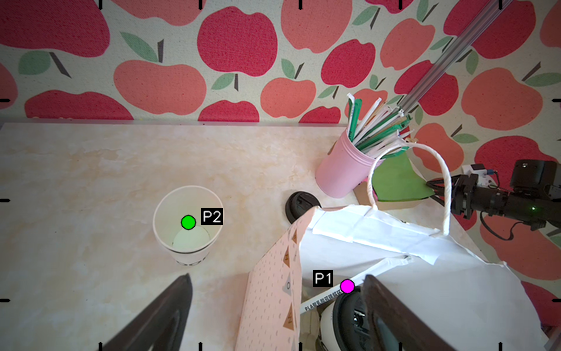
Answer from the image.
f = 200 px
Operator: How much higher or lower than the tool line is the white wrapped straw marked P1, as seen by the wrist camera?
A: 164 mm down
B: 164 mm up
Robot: A
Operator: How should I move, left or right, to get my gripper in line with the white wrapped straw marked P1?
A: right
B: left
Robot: A
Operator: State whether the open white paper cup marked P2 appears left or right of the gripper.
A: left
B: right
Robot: A
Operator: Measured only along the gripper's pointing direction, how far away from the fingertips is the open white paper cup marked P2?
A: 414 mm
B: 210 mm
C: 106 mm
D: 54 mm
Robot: B
